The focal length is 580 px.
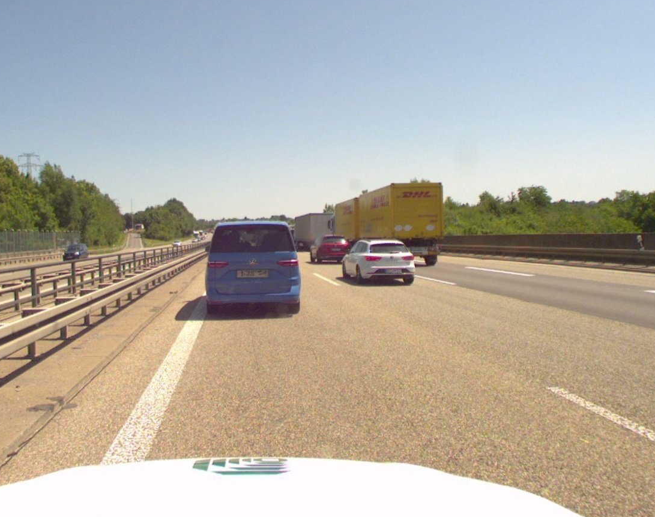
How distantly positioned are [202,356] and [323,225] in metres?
53.2

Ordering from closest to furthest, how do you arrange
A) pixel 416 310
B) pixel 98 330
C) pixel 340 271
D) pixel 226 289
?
pixel 98 330 → pixel 226 289 → pixel 416 310 → pixel 340 271

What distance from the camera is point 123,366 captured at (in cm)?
669

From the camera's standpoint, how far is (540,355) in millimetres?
7757

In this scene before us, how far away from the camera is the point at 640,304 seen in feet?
43.5

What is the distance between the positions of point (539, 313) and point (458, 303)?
213 cm

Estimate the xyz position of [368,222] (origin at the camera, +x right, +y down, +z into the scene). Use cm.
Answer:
(212, -206, 3424)

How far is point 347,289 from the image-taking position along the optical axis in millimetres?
16823

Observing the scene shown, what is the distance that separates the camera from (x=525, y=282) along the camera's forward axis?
19180mm

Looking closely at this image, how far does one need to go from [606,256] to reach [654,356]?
20.8m

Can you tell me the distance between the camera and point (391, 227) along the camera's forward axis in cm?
2937

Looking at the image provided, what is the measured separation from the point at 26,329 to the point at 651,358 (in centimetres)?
729

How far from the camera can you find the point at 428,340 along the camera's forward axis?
28.4ft

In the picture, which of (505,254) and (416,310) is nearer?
(416,310)

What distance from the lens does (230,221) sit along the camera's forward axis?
1135 centimetres

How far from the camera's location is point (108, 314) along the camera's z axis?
10625mm

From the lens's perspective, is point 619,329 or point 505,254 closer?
point 619,329

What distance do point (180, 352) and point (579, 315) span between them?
7.66 metres

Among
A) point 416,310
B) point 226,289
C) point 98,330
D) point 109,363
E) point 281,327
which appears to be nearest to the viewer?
point 109,363

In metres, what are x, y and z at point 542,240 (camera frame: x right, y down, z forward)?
(11.36, -1.02, 34.08)

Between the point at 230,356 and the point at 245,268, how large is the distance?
12.0 ft

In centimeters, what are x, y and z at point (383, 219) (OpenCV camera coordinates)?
(267, -199, 3080)

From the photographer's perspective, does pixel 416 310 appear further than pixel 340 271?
No
